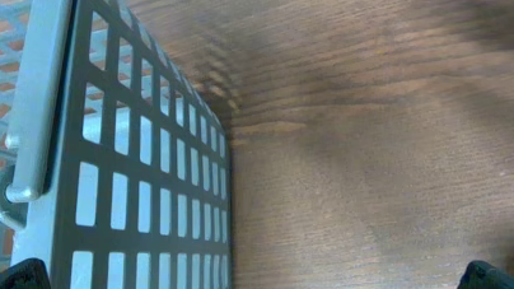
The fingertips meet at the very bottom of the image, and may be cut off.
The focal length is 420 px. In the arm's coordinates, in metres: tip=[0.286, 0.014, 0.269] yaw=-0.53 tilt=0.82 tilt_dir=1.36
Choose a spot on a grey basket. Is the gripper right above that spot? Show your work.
Grey basket: at (18, 89)
Going straight down, the gripper lands at: (357, 276)
Gap right in the image: about -0.080 m
Gap up in the image: about 0.057 m
Image right, in the arm's axes = (cos(yaw), sin(yaw)) = (cos(-0.53), sin(-0.53)) = (0.863, -0.506)
Image up, in the arm's axes = (-sin(yaw), cos(yaw)) = (0.506, 0.863)
Move = gap right * image right + gap up * image up = -0.080 * (0.863, -0.506) + 0.057 * (0.506, 0.863) = (-0.040, 0.090) m
Goal = tip + move = (0.286, 0.014) + (-0.040, 0.090) = (0.246, 0.104) m
Distance to move = sqrt((-0.040)^2 + 0.090^2) = 0.098 m
Lined up (within 0.02 m)? 0.098 >= 0.02, so no
